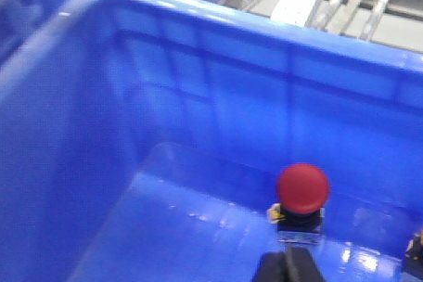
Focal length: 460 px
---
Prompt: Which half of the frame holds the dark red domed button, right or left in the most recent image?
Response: Right

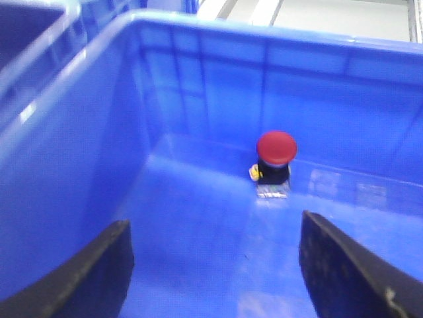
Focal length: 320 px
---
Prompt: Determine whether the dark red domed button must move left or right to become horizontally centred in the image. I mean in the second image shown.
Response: Left

